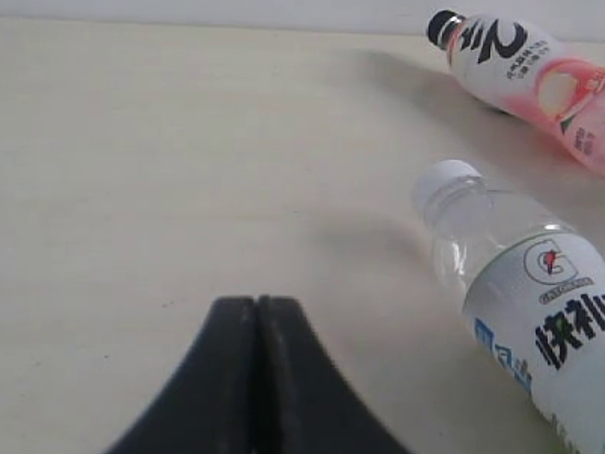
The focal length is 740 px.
1. Depth reading at point (362,251)?
approximately 42.4 centimetres
2. Which is the closer of the two, point (288,62) or the green-lime bottle seen at (583,370)?
the green-lime bottle seen at (583,370)
3. Which one's nearer, point (503,376) or point (118,71)?
point (503,376)
4. Where along the depth axis is point (148,350), counting from the camera?
approximately 35.0 centimetres
5. Tell me the distance from the camera to point (602,317).
approximately 28.5 centimetres
6. i need the depth for point (379,302)
approximately 39.4 centimetres
